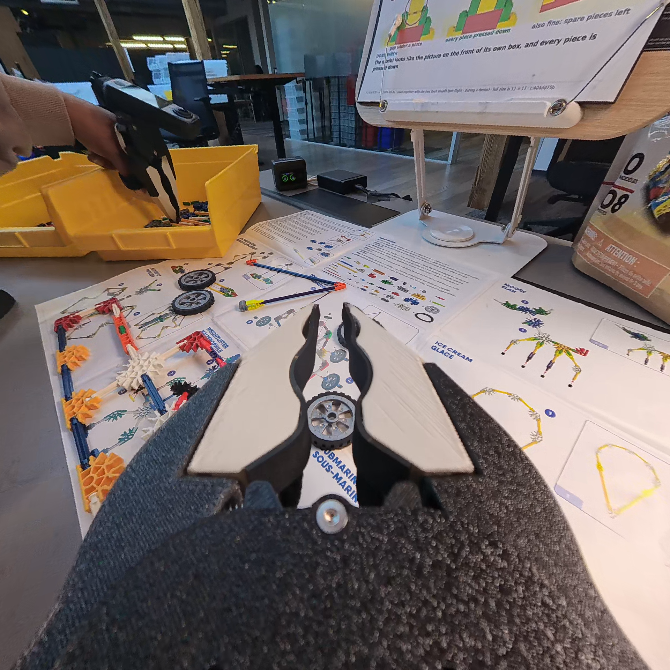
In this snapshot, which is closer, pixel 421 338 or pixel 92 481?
pixel 92 481

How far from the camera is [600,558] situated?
5.59 inches

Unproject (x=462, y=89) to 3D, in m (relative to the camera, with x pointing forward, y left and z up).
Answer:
(0.295, -0.133, 0.258)

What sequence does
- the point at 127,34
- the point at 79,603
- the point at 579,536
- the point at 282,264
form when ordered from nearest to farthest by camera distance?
the point at 79,603
the point at 579,536
the point at 282,264
the point at 127,34

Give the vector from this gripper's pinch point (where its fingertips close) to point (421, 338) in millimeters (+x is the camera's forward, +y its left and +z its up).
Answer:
(117, -83, -18)

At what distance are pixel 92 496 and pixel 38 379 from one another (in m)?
0.159

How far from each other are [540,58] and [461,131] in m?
0.079

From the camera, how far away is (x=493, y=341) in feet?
0.854

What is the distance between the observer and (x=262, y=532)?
49mm

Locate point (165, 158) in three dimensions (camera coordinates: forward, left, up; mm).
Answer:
(468, 281, 294)

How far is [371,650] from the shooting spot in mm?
38

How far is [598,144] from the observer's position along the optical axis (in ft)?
5.154

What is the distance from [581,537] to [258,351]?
19.3cm

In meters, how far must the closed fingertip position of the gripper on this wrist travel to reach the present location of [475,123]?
0.286

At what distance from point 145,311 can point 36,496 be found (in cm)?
19.6

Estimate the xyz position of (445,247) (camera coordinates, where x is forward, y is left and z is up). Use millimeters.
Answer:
(403, -159, 126)

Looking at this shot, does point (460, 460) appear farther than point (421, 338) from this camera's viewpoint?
No

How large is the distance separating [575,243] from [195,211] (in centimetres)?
61.8

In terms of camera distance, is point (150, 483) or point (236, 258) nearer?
point (150, 483)

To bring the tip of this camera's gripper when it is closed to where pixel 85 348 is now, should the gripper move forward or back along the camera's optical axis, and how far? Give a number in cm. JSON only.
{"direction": "forward", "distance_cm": 12.6}

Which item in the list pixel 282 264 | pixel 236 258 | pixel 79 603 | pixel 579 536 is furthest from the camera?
pixel 236 258

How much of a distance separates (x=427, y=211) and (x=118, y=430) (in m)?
0.489

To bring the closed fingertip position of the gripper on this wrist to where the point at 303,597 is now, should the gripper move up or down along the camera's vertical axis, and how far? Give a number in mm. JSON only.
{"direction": "down", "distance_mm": 54}

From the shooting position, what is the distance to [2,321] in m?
0.324

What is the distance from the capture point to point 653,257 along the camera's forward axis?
0.268 m

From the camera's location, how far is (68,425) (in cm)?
21.3

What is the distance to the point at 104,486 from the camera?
176 mm
